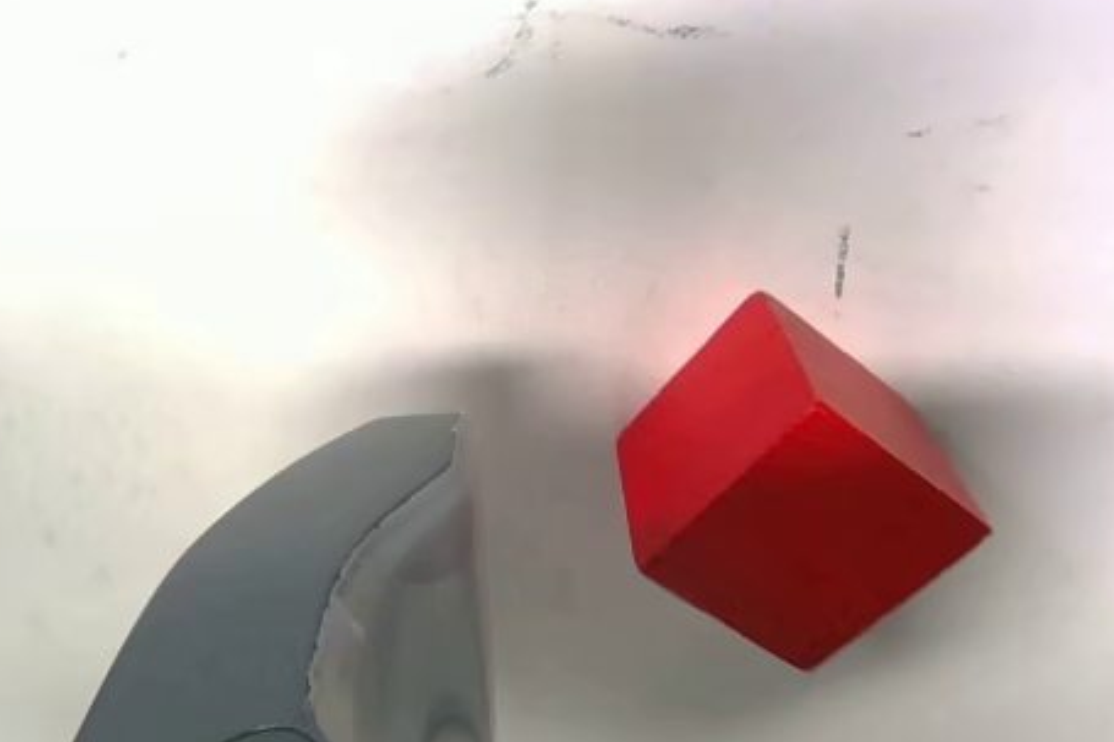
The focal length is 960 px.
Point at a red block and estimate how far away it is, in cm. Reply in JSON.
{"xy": [794, 495], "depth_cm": 13.2}
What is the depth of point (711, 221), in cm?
15.9
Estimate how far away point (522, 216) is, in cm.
16.0
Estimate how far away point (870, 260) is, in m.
0.162
